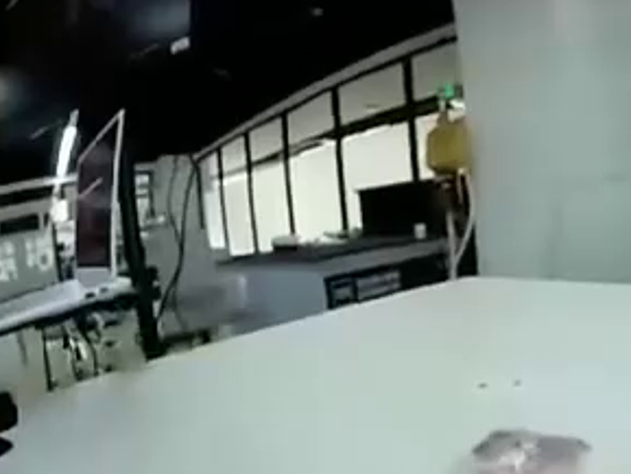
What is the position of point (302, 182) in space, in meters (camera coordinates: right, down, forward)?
(-0.153, -0.598, 5.058)

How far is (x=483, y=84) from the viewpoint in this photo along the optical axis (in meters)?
2.645

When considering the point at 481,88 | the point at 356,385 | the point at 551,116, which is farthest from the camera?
the point at 481,88

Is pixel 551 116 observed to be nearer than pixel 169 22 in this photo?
No

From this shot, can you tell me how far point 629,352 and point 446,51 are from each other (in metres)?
3.664

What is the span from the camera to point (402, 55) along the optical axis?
3.935 m

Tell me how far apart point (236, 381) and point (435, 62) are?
3.720 meters

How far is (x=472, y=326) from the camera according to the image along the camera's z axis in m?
0.662

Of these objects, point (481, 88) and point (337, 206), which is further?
point (337, 206)

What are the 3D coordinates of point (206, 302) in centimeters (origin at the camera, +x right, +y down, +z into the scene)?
(-64.1, 35.9, 262.0)

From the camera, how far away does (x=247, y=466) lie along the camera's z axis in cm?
32.8

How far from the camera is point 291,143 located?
5173mm

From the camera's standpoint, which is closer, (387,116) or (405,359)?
(405,359)

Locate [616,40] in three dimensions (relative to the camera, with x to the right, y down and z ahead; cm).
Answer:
(163.2, -123.3, 209.2)

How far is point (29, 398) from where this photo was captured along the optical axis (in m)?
0.571

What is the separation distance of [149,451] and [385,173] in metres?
3.997

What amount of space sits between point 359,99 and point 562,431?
4.361 metres

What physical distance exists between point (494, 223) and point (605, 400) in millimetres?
2504

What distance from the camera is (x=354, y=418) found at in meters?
0.395

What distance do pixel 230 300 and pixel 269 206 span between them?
2.894m

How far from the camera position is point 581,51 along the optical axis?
2.241 metres

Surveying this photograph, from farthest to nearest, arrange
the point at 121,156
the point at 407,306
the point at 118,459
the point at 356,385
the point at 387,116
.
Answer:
the point at 387,116 → the point at 407,306 → the point at 121,156 → the point at 356,385 → the point at 118,459

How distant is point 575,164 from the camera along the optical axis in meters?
2.285
